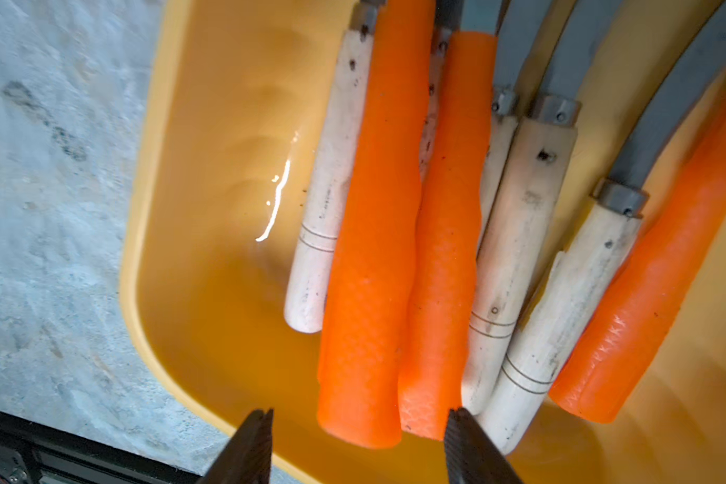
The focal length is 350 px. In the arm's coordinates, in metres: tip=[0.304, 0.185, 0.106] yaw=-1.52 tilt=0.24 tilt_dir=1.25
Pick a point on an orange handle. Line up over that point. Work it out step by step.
Orange handle: at (642, 301)
Where the gripper would land: (374, 344)
Offset right in the image ≈ 0.105 m
Offset up in the image ≈ 0.001 m
Image right, in the arm's axes = (cos(yaw), sin(yaw)) = (cos(-1.52), sin(-1.52)) = (0.051, -0.999)
Image up, in the arm's axes = (-sin(yaw), cos(yaw)) = (0.999, 0.051)
Move = offset right × image right + offset up × image up = 0.105 × (0.051, -0.999) + 0.001 × (0.999, 0.051) = (0.006, -0.105) m
Target = tip + move = (0.304, 0.185) + (0.006, -0.105) = (0.310, 0.080) m
Distance to move = √(0.006² + (-0.105)²) = 0.105 m
Lined up before moving (within 0.02 m)? 0.105 ≥ 0.02, so no
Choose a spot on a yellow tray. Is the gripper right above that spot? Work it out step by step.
Yellow tray: at (719, 463)
Where the gripper would land: (374, 344)
Offset right in the image ≈ 0.138 m
Offset up in the image ≈ -0.054 m
Image right, in the arm's axes = (cos(yaw), sin(yaw)) = (cos(-1.52), sin(-1.52)) = (0.051, -0.999)
Image up, in the arm's axes = (-sin(yaw), cos(yaw)) = (0.999, 0.051)
Move = offset right × image right + offset up × image up = 0.138 × (0.051, -0.999) + (-0.054) × (0.999, 0.051) = (-0.047, -0.141) m
Target = tip + move = (0.304, 0.185) + (-0.047, -0.141) = (0.257, 0.044) m
Distance to move = √((-0.047)² + (-0.141)²) = 0.149 m
Lined up (within 0.02 m)? 0.149 ≥ 0.02, so no
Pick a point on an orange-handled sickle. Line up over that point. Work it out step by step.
Orange-handled sickle: at (435, 352)
Where the gripper would land: (374, 344)
Offset right in the image ≈ 0.021 m
Offset up in the image ≈ -0.012 m
Image right, in the arm's axes = (cos(yaw), sin(yaw)) = (cos(-1.52), sin(-1.52)) = (0.051, -0.999)
Image up, in the arm's axes = (-sin(yaw), cos(yaw)) = (0.999, 0.051)
Move = offset right × image right + offset up × image up = 0.021 × (0.051, -0.999) + (-0.012) × (0.999, 0.051) = (-0.011, -0.022) m
Target = tip + move = (0.304, 0.185) + (-0.011, -0.022) = (0.293, 0.163) m
Distance to move = √((-0.011)² + (-0.022)²) = 0.025 m
Lined up before moving (within 0.02 m)? 0.025 ≥ 0.02, so no
